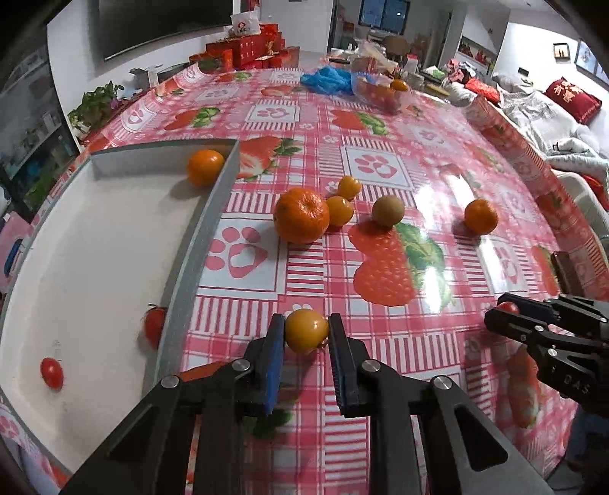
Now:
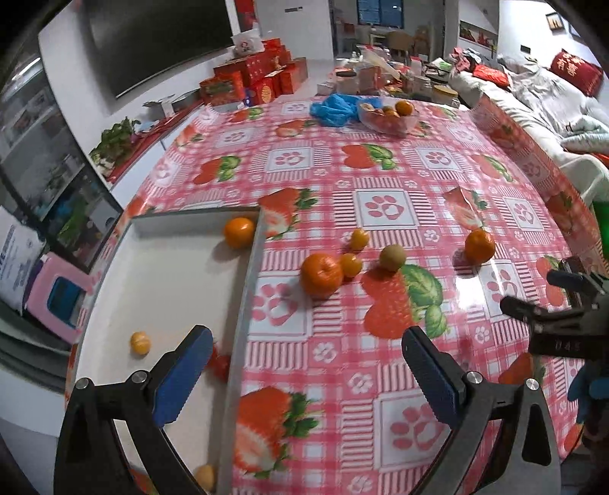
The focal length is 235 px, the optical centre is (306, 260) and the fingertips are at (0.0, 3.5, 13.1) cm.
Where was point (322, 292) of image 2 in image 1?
[302, 236]
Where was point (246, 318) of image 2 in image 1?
[197, 258]
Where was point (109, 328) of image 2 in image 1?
[43, 275]
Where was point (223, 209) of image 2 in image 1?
[192, 142]
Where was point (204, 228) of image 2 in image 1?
[167, 167]
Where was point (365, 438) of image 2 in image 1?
[355, 440]
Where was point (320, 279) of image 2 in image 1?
[301, 215]
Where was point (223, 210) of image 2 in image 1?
[192, 143]
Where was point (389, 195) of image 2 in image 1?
[381, 156]
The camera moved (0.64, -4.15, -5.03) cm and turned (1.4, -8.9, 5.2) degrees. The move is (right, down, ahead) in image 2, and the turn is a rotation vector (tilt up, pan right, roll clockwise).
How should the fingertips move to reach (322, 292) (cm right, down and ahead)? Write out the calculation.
In image 1: (302, 236)
Lens distortion: small
Corrected for the turn = (302, 236) rotated by (-1.4, 8.9, -5.2) degrees = (337, 240)
Disparity in y = 240 − 292 = -52 px
Pixels from centre = 240 − 260 = -20 px
Depth = (focal length × move down − pixels from centre × move ahead) ÷ disparity = (235 × (-4.15) − (-20) × (-5.03)) ÷ (-52) = (-975.25 − 100.6) ÷ (-52) = -1075.85 ÷ (-52) = 20.7 cm
Right of the camera = (x − centre x) × depth ÷ focal length = (322 − 306) × 20.7 ÷ 235 = 1.4 cm
Down from the camera = (y − centre y) × depth ÷ focal length = (292 − 260) × 20.7 ÷ 235 = 2.8 cm
Offset = (right, down, depth) − fingertips = (1.4, 2.8, 20.7) − (0.0, 3.5, 13.1) = (1.4, -0.7, 7.6) cm
Would closing now pinch that exact spot? no
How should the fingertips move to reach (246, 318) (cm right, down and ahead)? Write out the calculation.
In image 1: (197, 258)
Lens distortion: small
Corrected for the turn = (197, 258) rotated by (-1.4, 8.9, -5.2) degrees = (239, 271)
Disparity in y = 271 − 318 = -47 px
Pixels from centre = 271 − 260 = 11 px
Depth = (focal length × move down − pixels from centre × move ahead) ÷ disparity = (235 × (-4.15) − 11 × (-5.03)) ÷ (-47) = (-975.25 − (-55.33)) ÷ (-47) = -919.92 ÷ (-47) = 19.6 cm
Right of the camera ≈ -5.2 cm
Down from the camera ≈ 5.0 cm
Offset = (right, down, depth) − fingertips = (-5.2, 5.0, 19.6) − (0.0, 3.5, 13.1) = (-5.2, 1.5, 6.5) cm
Would closing now pinch that exact spot? no
